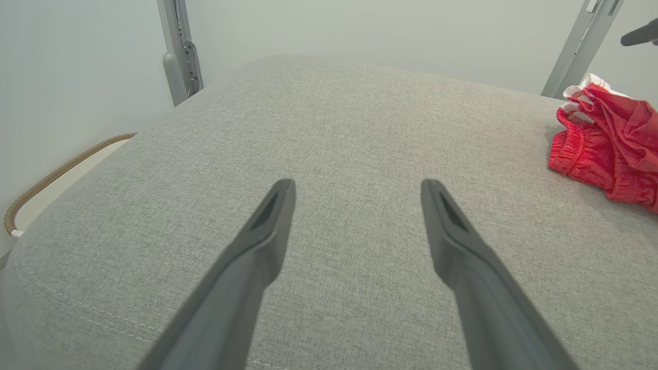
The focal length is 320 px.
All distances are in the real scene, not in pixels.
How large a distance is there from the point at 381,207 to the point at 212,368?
213 mm

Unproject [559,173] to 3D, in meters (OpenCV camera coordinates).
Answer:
(0.227, -0.011, 0.296)

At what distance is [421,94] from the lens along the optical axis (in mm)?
419

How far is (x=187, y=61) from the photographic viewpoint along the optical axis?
2.982 feet

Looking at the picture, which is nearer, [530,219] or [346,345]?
[346,345]

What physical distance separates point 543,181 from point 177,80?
0.878 meters

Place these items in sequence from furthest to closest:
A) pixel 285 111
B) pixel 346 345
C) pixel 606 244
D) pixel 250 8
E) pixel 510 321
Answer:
1. pixel 250 8
2. pixel 285 111
3. pixel 606 244
4. pixel 346 345
5. pixel 510 321

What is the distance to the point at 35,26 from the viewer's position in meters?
0.479

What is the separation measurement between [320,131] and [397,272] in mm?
173

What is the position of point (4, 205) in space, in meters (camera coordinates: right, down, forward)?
(-0.508, 0.033, 0.494)

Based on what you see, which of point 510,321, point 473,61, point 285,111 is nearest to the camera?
point 510,321

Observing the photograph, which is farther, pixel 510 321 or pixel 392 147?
pixel 392 147

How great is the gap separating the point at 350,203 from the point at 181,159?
6.49 inches

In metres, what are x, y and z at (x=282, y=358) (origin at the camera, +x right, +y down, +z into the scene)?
(-0.027, 0.104, 0.194)

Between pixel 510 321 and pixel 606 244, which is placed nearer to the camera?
pixel 510 321

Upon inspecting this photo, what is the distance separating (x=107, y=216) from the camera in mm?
252

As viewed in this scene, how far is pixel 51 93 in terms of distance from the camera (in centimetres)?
53.2

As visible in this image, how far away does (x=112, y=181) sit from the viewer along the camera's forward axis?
282mm

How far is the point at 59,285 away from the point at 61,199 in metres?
0.092

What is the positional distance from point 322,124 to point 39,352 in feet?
0.974

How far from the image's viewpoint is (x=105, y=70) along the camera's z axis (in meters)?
0.632

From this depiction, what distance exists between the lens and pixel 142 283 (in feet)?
0.718

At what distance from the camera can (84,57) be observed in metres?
0.577
